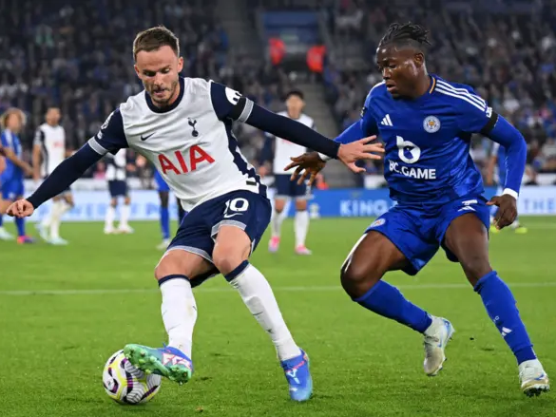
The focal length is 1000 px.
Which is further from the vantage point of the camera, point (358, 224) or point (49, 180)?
point (358, 224)

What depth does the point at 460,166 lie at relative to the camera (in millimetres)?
5444

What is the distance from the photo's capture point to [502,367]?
18.7ft

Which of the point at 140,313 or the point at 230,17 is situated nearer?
the point at 140,313

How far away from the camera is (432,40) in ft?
110

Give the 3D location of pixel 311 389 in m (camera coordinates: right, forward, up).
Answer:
(0.16, 4.85, -0.88)

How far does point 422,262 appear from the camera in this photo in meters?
5.52

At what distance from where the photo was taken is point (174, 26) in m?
32.6

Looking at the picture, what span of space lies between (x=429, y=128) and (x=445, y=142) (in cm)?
12

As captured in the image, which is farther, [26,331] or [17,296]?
[17,296]

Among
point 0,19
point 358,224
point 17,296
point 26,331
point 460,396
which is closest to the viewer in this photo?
point 460,396

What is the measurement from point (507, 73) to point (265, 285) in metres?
28.0

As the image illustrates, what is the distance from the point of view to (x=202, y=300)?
29.7 feet

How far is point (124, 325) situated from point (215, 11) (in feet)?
91.7

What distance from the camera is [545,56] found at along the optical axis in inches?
1280

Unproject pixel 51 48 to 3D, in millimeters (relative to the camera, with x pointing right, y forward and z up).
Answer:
(-6950, 30771, 4906)

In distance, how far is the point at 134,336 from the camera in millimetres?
6908

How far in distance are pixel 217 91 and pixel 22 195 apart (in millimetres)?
12277

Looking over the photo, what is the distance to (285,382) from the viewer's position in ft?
17.3

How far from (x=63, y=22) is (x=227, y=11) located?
572 cm

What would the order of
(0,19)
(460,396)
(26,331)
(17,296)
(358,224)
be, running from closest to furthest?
(460,396) → (26,331) → (17,296) → (358,224) → (0,19)

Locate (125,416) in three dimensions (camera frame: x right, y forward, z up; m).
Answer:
(-0.69, 4.52, -0.94)

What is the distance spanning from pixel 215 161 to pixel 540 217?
1932cm
